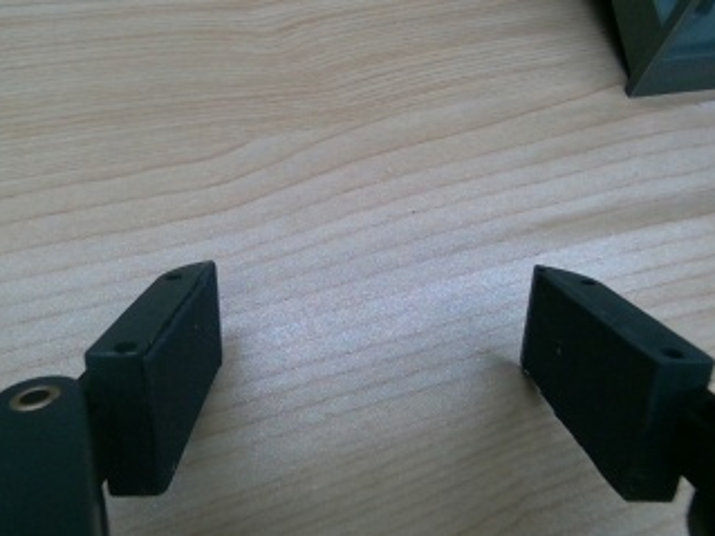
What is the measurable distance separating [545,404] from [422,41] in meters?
0.124

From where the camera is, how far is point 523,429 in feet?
0.357

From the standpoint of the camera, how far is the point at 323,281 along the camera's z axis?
0.122m

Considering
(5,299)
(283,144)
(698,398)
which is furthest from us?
(283,144)

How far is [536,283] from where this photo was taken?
0.087m

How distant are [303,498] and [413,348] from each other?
0.041 meters

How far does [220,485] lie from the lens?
0.098 m

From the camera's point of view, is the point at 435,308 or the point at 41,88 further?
the point at 41,88

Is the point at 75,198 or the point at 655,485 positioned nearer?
the point at 655,485

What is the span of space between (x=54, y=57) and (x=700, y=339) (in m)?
0.203

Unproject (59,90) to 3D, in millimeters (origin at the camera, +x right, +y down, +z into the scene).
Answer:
(-93, -55, 146)

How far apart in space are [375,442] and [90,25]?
16.4 cm

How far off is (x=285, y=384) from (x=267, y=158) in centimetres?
6.6

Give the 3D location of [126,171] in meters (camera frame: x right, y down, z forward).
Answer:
(-0.065, -0.027, 0.133)

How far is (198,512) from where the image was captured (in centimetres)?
9.5

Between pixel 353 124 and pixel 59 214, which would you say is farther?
pixel 353 124

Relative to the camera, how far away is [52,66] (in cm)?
15.1

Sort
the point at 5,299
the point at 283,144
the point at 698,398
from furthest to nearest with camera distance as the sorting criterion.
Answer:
the point at 283,144 > the point at 5,299 > the point at 698,398

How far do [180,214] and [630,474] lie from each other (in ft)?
0.368

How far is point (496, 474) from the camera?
104 millimetres

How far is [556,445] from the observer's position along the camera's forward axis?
0.354ft

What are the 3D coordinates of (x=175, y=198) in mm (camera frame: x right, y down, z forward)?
(-50, -19, 130)

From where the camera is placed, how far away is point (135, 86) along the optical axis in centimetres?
14.9
